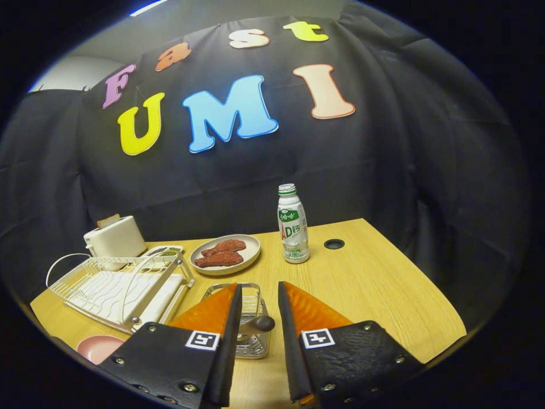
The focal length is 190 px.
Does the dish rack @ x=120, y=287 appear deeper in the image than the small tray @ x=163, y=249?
No.
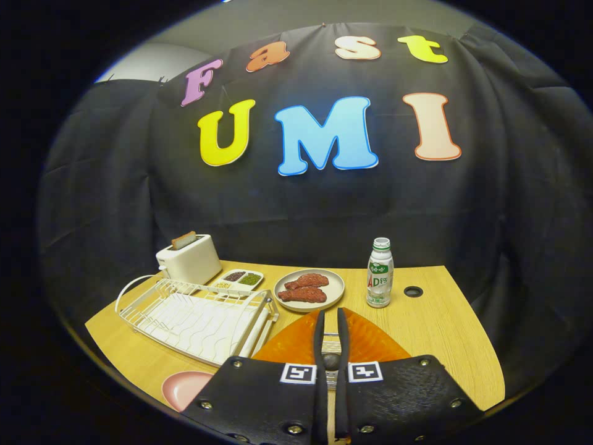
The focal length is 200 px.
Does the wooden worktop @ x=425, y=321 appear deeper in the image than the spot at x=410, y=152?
No.
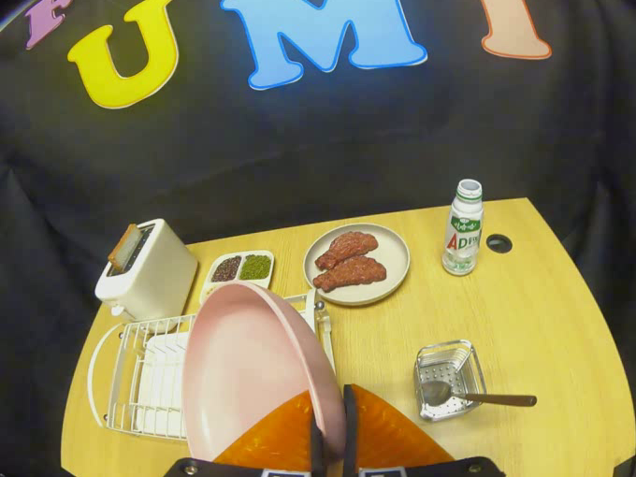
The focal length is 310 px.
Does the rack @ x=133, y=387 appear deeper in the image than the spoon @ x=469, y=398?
Yes.
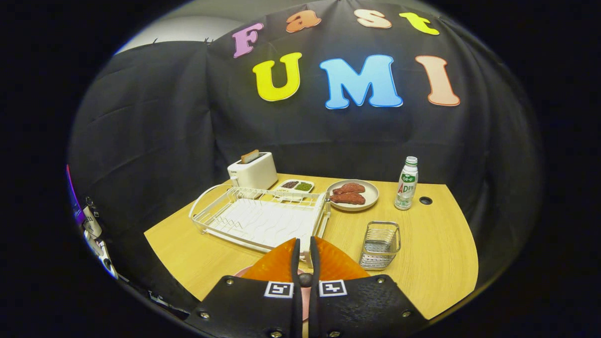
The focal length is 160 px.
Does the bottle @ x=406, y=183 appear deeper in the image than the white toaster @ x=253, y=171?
No.
